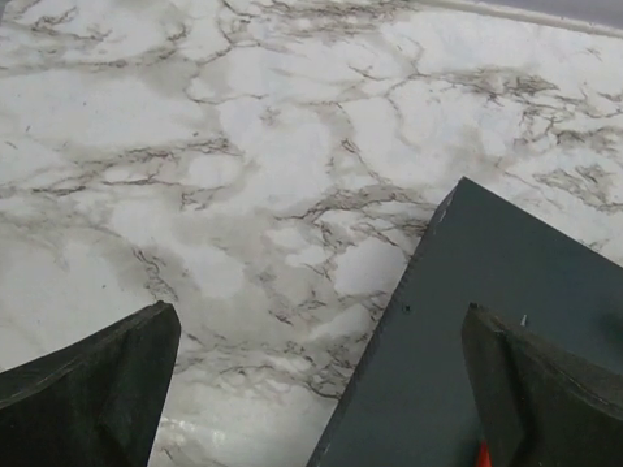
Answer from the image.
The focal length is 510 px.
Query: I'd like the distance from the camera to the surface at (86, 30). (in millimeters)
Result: 383 millimeters
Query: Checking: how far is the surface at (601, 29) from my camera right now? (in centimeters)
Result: 47.4 centimeters
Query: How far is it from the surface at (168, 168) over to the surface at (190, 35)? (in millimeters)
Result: 116 millimeters
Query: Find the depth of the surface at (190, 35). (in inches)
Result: 15.6 inches
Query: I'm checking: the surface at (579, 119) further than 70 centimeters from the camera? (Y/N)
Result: N
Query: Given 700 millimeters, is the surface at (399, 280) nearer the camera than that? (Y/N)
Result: Y
